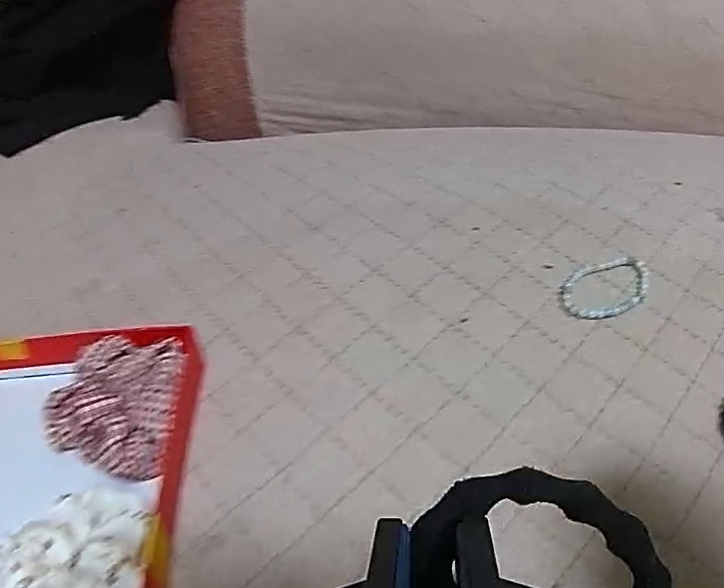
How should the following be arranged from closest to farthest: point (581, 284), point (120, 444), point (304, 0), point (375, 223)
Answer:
point (120, 444) < point (581, 284) < point (375, 223) < point (304, 0)

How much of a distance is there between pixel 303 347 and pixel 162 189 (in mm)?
264

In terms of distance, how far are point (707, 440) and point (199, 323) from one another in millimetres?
311

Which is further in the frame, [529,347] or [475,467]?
[529,347]

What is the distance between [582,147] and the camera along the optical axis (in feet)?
1.717

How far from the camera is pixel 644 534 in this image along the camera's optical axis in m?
0.113

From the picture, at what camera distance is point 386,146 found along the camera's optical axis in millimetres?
549

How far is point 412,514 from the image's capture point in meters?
0.270

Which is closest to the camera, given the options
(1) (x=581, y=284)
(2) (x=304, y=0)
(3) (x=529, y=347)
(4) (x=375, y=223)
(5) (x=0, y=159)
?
(3) (x=529, y=347)

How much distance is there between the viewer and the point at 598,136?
21.35 inches

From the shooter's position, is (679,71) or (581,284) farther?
(679,71)

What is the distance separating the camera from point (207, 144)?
1.990ft

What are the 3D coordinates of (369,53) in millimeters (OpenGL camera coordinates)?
(3, 237, -571)

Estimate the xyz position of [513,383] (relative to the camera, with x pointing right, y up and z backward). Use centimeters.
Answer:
(8.2, -4.8, -32.4)

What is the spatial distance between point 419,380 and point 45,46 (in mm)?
613

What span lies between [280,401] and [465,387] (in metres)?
0.102

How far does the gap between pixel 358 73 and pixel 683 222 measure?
33.7 centimetres

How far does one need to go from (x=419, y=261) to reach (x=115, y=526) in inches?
10.15

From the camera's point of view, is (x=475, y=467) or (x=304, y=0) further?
(x=304, y=0)

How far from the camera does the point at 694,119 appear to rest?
559 millimetres

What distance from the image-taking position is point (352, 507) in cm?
27.6

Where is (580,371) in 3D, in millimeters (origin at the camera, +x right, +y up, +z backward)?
(122, -42, -327)

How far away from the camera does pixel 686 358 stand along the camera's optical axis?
0.324 m
